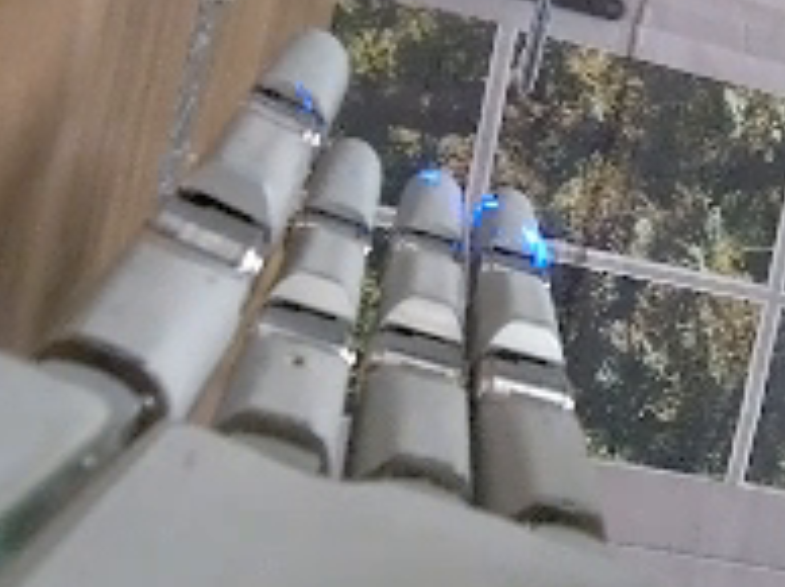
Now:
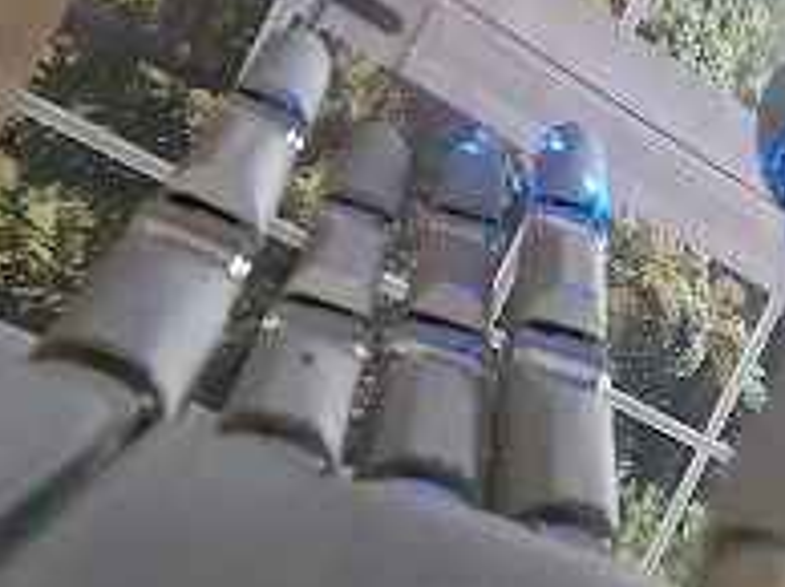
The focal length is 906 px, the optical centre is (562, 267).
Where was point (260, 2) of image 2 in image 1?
[484, 30]
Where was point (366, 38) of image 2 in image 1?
[594, 32]
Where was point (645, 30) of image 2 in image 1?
out of view
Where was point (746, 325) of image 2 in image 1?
out of view
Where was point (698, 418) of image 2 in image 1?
out of view
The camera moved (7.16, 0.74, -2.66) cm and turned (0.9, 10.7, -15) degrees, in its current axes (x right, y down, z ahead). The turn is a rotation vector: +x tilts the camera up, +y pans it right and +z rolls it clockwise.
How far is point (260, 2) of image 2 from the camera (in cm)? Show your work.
Same point in image 1: (484, 30)
Lens distortion: small, but non-square pixels can throw off triangulation
Estimated depth ≈ 53.9 cm
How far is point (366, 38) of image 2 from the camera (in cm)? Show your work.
Same point in image 1: (594, 32)
Lens distortion: small, but non-square pixels can throw off triangulation
Estimated depth ≈ 56.1 cm
